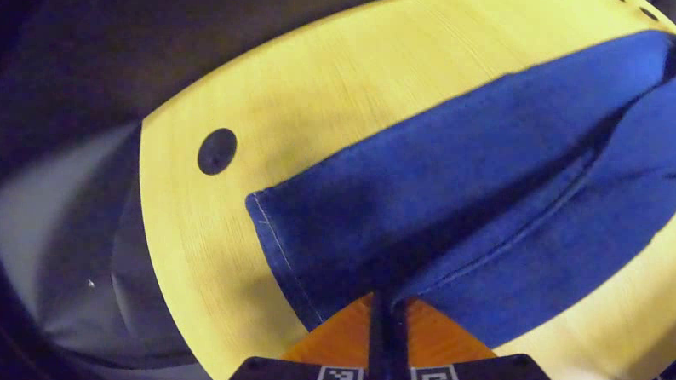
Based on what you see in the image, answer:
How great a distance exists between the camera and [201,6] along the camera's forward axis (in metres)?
0.20

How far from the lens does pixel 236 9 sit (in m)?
0.23

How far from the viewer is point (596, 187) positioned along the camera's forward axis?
135mm

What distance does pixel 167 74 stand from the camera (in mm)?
293

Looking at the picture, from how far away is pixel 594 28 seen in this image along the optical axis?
159mm

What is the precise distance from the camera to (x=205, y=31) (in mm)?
246

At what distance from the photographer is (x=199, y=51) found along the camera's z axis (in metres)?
0.28

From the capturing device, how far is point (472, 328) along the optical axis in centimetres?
14.6

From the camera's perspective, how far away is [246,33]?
0.27m
